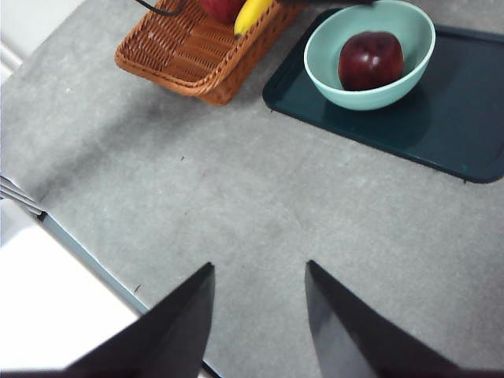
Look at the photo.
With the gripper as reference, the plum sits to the right.
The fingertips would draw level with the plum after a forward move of 25 centimeters.
